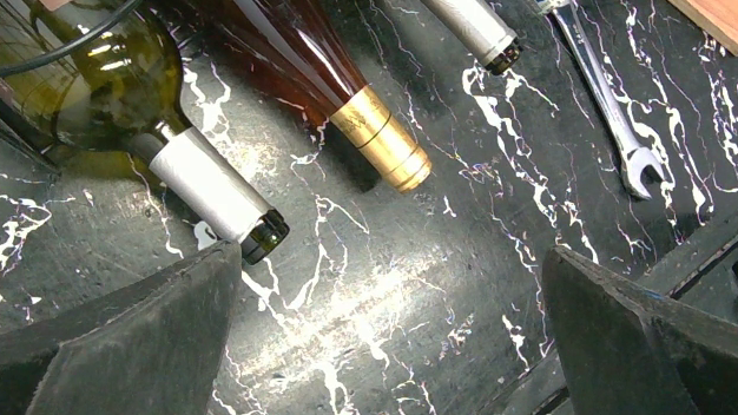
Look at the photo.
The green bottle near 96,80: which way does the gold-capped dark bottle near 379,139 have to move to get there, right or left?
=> Left
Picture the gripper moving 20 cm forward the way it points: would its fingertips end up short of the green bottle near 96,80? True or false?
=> False
